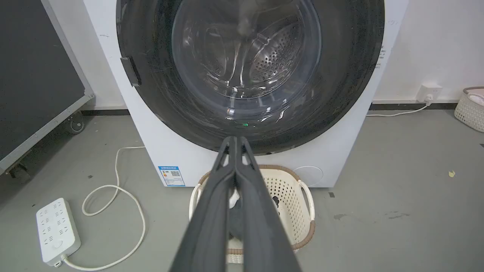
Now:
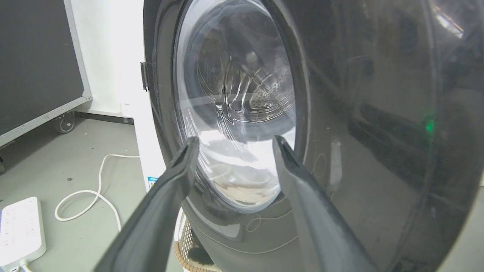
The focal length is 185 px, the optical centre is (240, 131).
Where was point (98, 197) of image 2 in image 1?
[118, 190]
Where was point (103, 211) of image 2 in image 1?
[125, 202]
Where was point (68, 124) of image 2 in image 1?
[78, 125]
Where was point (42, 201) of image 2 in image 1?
[69, 200]
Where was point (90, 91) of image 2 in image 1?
[91, 89]
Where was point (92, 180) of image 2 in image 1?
[109, 174]
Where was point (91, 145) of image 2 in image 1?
[104, 141]
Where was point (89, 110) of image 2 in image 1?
[95, 107]
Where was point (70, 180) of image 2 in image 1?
[91, 177]
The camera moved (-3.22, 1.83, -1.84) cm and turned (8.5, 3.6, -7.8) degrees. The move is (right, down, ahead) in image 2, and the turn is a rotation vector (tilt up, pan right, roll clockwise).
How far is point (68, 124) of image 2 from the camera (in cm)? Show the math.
Match in image 1: (78, 125)
Lens distortion: too large to triangulate
Depth by eye ~ 99.8 cm
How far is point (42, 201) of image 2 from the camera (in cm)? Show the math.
Match in image 1: (69, 200)
Lens distortion: too large to triangulate
Depth by eye ~ 62.5 cm
